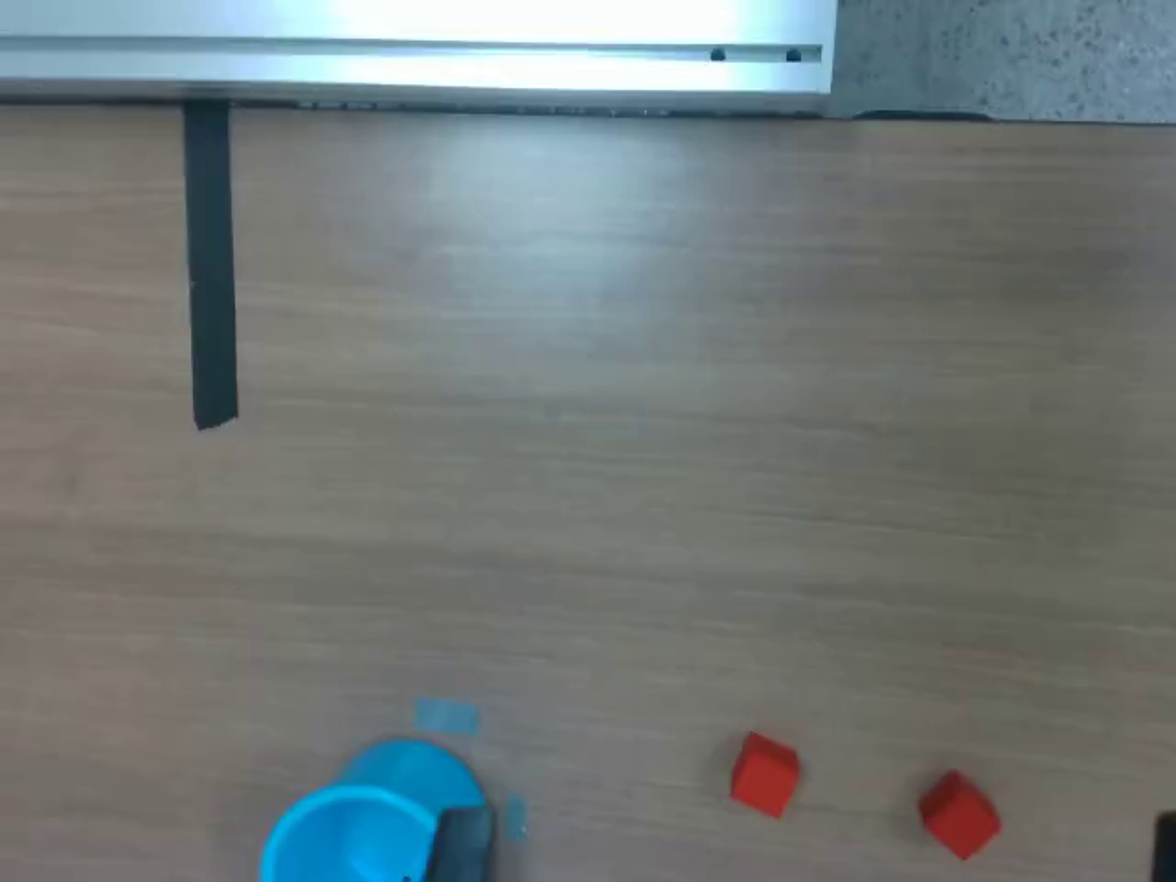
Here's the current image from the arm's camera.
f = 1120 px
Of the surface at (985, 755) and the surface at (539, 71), the surface at (539, 71) is higher.
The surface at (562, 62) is 5.9 centimetres above the table.
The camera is 52.9 centimetres above the table.
